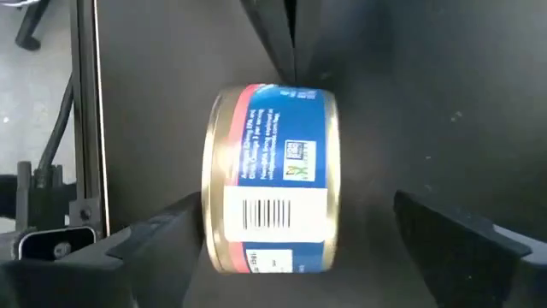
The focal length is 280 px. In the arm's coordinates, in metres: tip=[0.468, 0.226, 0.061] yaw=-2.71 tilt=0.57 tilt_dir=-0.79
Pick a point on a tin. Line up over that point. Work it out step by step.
Tin: at (273, 174)
Where the gripper would land: (304, 202)
Gap right in the image ≈ -0.007 m
Gap up in the image ≈ 0.009 m
Image right, in the arm's axes = (cos(yaw), sin(yaw)) = (cos(-2.71), sin(-2.71)) = (-0.908, -0.418)
Image up, in the arm's axes = (-sin(yaw), cos(yaw)) = (0.418, -0.908)
Move = gap right × image right + gap up × image up = -0.007 × (-0.908, -0.418) + 0.009 × (0.418, -0.908) = (0.010, -0.005) m
Target = tip + move = (0.468, 0.226) + (0.010, -0.005) = (0.478, 0.221) m
Distance to move = √(0.010² + (-0.005)²) = 0.011 m
Lined up already (within 0.02 m)? 0.011 < 0.02, so yes
